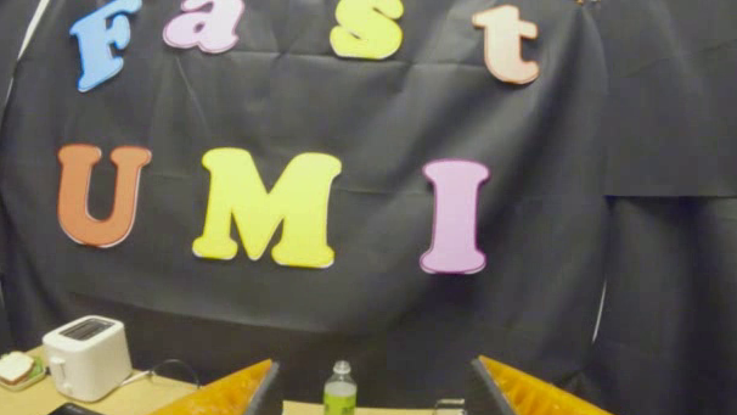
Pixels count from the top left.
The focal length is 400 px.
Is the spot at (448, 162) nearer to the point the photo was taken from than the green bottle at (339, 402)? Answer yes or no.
no

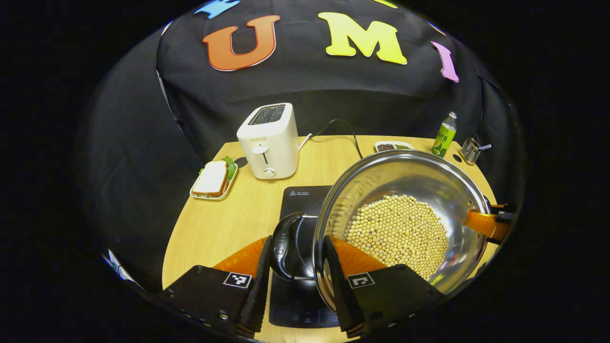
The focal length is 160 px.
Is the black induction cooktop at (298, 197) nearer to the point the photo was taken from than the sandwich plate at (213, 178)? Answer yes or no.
yes

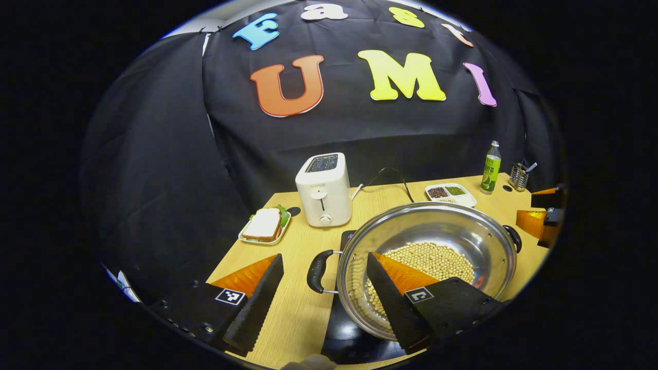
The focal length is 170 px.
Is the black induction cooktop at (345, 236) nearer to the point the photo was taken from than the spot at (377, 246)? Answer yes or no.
no

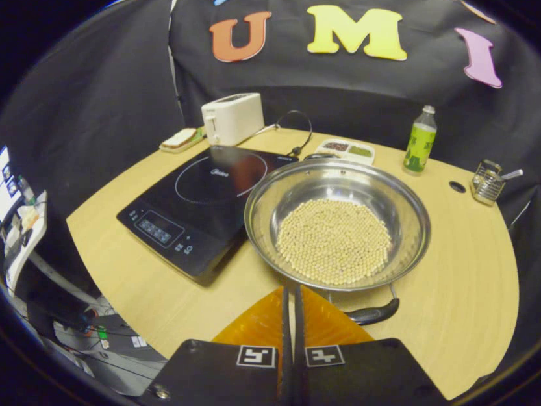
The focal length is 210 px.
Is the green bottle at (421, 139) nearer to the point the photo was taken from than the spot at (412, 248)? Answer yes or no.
no

